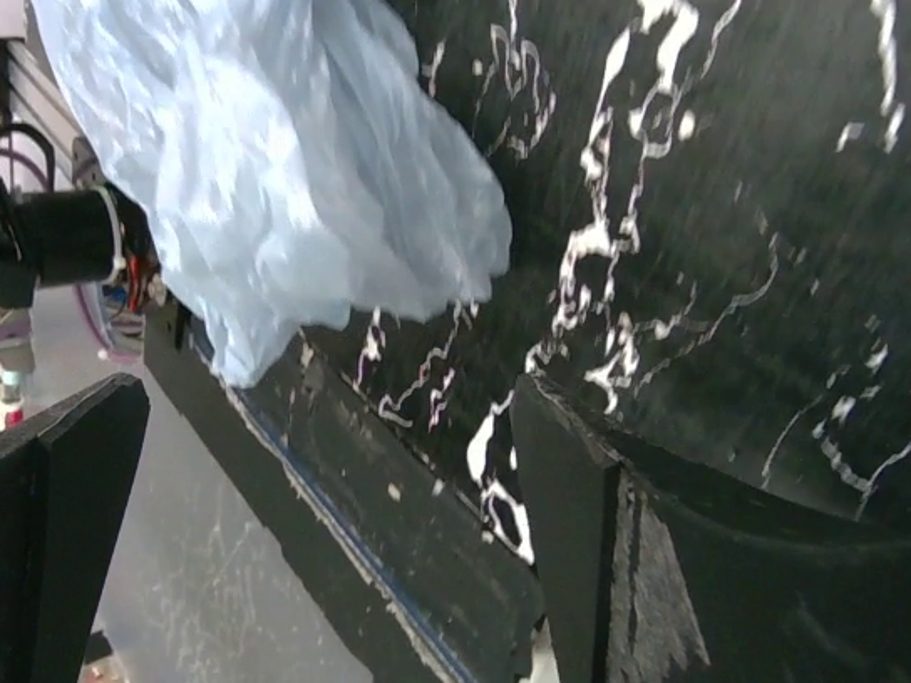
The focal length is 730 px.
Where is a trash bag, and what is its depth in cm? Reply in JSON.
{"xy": [313, 184], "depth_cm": 16.4}
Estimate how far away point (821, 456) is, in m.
0.16
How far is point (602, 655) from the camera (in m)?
0.10
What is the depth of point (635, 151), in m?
0.19
